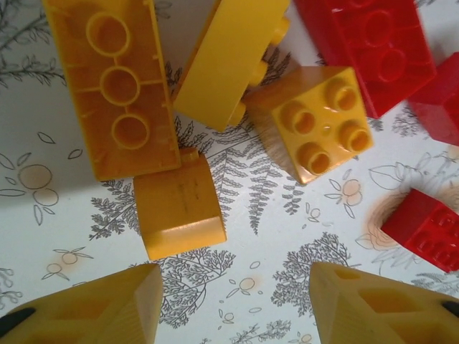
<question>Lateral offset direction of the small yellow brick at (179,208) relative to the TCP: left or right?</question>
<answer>Left</answer>
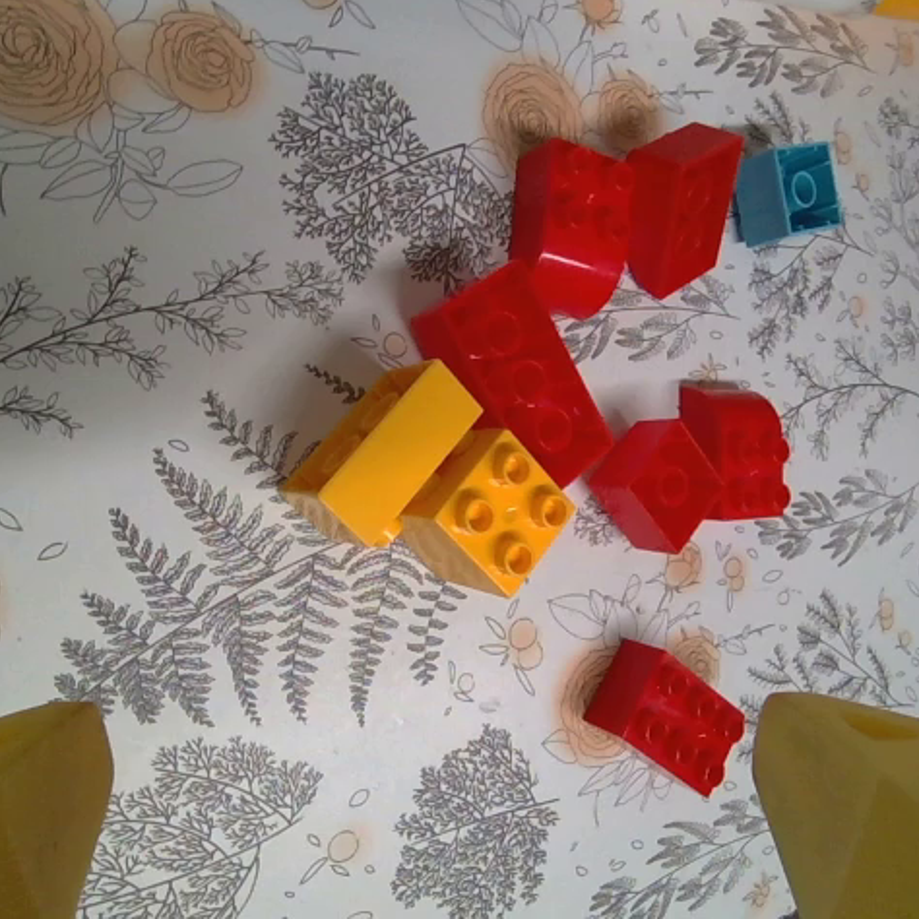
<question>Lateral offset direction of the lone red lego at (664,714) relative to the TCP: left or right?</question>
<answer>Right</answer>
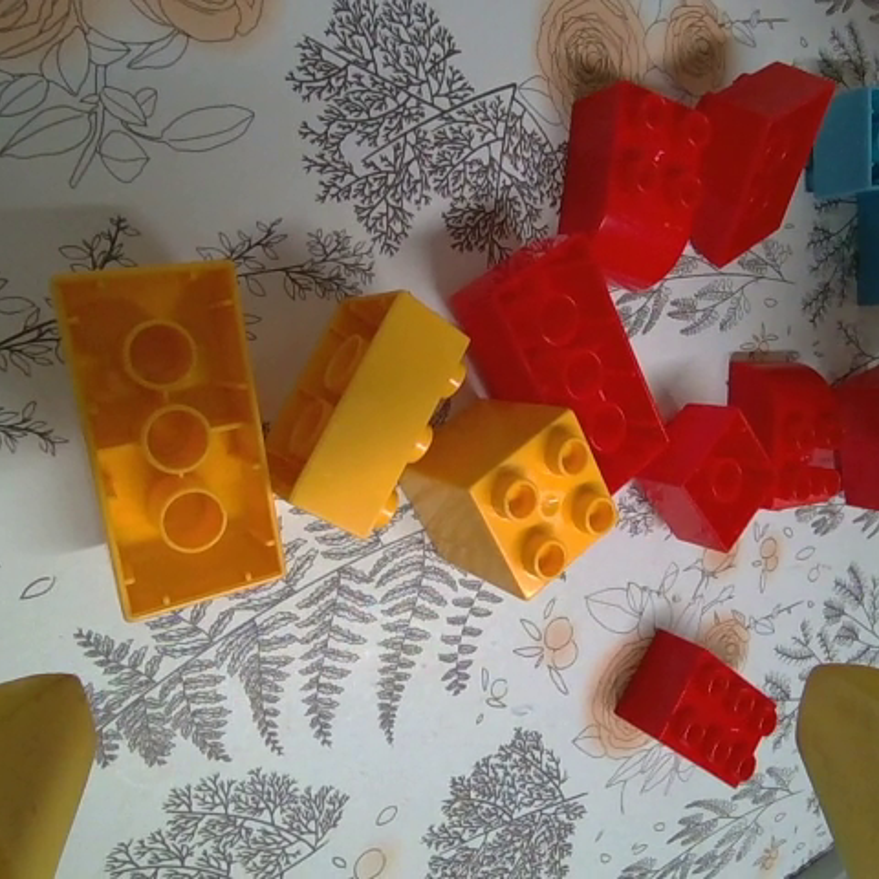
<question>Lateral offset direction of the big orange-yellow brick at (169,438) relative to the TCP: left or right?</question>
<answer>Left</answer>
